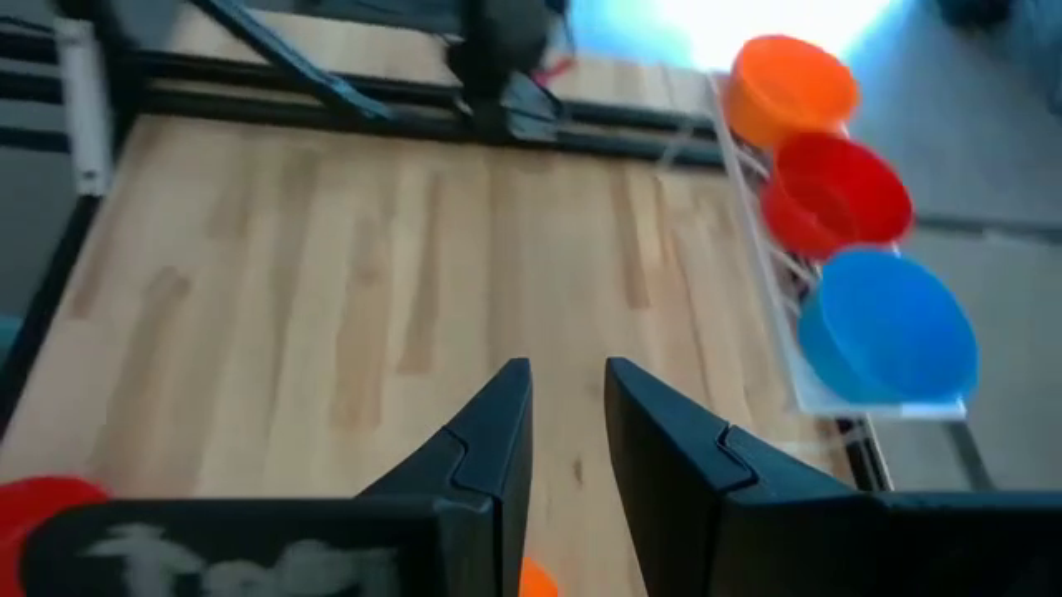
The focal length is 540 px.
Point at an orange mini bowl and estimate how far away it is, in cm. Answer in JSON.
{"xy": [790, 92], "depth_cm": 50.6}
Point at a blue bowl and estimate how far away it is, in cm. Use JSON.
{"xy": [886, 332], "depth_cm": 41.5}
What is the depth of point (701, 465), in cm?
6.4
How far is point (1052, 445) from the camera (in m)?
1.651
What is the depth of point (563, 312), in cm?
54.7
